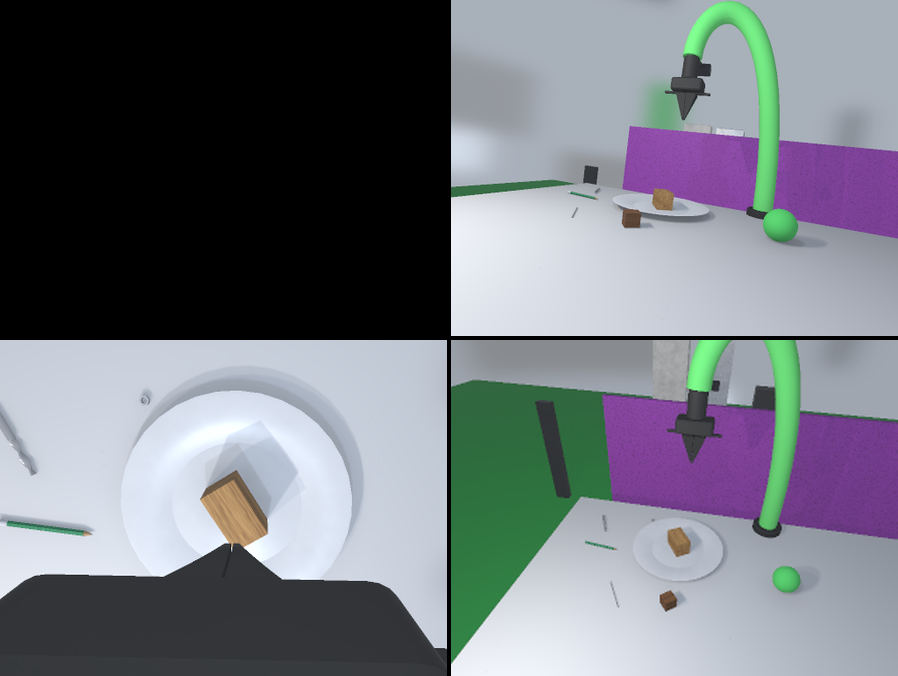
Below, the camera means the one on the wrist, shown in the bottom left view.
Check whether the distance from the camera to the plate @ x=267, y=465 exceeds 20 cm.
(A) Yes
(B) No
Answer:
(A)
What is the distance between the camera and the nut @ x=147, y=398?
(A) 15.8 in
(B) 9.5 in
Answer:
(A)
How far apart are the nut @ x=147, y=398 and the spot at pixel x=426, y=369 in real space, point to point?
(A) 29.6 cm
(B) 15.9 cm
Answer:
(A)
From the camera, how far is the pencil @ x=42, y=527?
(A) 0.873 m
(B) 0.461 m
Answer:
(B)
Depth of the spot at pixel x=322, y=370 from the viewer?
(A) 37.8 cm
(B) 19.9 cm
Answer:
(A)
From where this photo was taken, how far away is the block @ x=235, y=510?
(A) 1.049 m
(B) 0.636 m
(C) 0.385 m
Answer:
(C)
